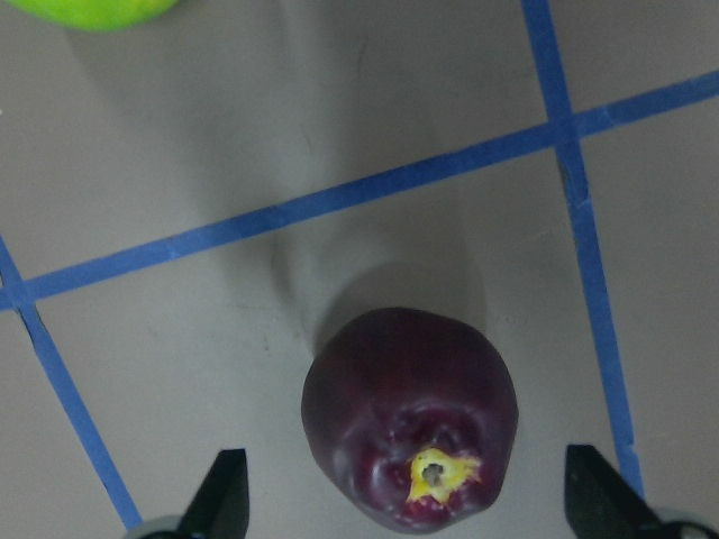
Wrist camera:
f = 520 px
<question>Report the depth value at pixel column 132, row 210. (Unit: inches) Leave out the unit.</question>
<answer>8.5</answer>
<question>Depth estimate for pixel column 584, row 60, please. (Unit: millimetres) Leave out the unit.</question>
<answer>202</answer>
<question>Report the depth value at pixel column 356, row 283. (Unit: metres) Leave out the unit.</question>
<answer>0.226</answer>
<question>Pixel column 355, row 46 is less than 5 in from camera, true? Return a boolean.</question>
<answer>false</answer>
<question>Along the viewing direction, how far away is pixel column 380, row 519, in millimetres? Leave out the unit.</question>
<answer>174</answer>
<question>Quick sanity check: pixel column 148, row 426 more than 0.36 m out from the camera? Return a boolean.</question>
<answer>false</answer>
